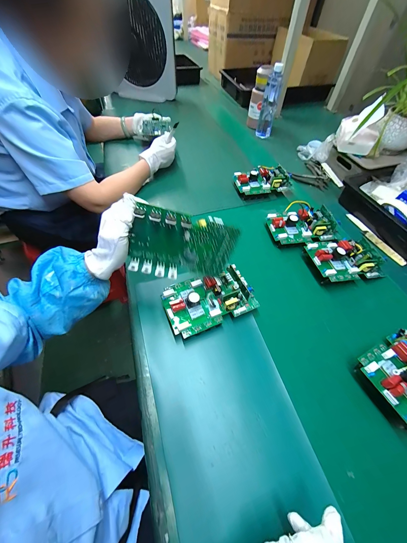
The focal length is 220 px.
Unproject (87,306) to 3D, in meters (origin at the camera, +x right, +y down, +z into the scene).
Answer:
(-0.193, 0.059, 0.358)

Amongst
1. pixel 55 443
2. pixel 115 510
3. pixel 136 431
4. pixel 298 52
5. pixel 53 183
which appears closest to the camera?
pixel 55 443

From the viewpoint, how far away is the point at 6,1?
59.8cm

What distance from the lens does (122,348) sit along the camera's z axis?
1108mm

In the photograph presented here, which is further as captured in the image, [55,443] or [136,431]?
[136,431]

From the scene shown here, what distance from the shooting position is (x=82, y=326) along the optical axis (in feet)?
3.756

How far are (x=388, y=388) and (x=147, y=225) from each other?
1.491ft

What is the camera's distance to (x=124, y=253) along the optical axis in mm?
334

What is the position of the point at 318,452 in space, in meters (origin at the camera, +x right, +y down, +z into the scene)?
(0.250, 0.392, 0.467)

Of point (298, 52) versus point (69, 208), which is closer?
point (69, 208)

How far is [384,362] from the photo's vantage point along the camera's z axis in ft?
1.235

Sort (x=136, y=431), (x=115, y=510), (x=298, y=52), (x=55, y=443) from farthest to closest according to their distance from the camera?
(x=298, y=52) > (x=136, y=431) > (x=115, y=510) > (x=55, y=443)

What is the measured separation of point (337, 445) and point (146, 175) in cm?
84.8

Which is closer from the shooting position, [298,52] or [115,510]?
[115,510]

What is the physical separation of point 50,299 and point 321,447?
0.620 m

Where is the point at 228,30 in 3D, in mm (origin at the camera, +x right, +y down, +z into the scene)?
(140, -1370, 1230)

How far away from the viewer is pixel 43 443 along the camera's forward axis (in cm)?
24.1

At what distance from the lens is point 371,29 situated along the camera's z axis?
0.918 metres

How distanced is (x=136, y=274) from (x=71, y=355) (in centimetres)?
91.1

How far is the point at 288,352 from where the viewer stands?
0.619 meters

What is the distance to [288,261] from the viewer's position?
66.4 cm

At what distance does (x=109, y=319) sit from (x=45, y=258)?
0.883 m

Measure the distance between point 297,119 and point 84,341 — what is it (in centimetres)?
162.4
